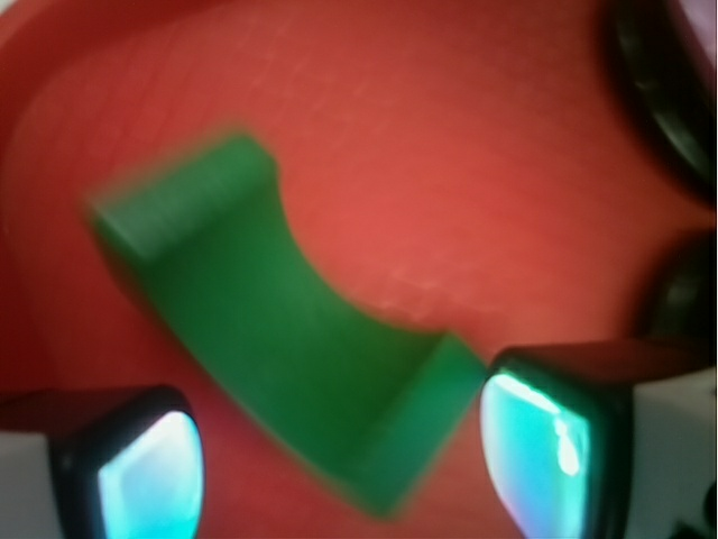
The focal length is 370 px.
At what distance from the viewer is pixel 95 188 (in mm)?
101

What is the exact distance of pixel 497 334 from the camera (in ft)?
0.353

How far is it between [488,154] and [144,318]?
113 mm

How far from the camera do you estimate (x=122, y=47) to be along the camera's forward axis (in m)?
0.101

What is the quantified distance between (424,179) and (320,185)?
3.2 centimetres

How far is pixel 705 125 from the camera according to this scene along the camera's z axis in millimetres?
105

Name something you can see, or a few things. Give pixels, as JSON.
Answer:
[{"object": "block", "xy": [282, 326]}]

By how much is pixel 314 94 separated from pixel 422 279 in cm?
6.4

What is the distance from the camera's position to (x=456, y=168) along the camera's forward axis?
0.371 ft

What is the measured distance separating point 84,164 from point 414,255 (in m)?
0.098

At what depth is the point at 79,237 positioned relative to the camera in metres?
0.099

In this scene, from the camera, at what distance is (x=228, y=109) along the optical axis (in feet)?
0.353

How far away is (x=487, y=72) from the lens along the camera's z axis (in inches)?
4.62

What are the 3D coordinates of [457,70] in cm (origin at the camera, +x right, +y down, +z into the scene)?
(3.8, -6.6, 11.6)

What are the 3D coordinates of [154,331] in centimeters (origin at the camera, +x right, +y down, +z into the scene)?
(-5.1, 1.5, 9.9)
